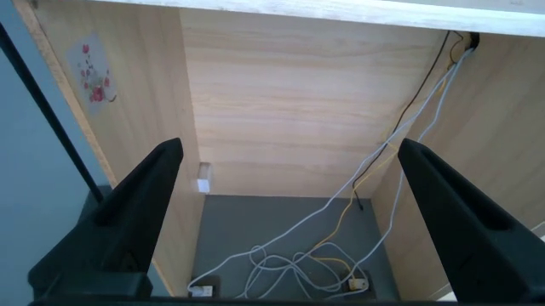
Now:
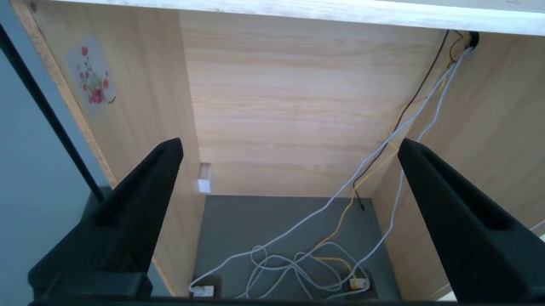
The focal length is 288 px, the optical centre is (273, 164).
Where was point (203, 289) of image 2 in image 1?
[201, 289]
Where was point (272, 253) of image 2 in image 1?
[271, 253]
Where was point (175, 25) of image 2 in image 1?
[176, 23]
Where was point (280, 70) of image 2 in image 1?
[281, 70]
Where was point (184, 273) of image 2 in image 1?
[183, 273]
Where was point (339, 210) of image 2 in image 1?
[338, 210]
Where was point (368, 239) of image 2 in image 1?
[367, 239]
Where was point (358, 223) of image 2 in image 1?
[358, 223]
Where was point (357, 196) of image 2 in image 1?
[356, 197]
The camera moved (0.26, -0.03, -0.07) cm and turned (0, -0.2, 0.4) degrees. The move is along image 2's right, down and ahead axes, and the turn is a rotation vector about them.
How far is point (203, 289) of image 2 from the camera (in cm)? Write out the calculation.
In image 1: (201, 289)
Lens distortion: small
Without the rotation = (201, 289) rotated by (0, 0.2, -0.4) degrees = (203, 289)
Shift in x = 203 - 203 = 0 px, too small to triangulate
Estimated depth: about 102.9 cm
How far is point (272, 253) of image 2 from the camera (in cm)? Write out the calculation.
In image 1: (271, 253)
Lens distortion: small
Without the rotation = (271, 253) rotated by (0, 0.2, -0.4) degrees = (273, 253)
Shift in x = 273 - 272 = 1 px, too small to triangulate
Estimated depth: about 113.8 cm
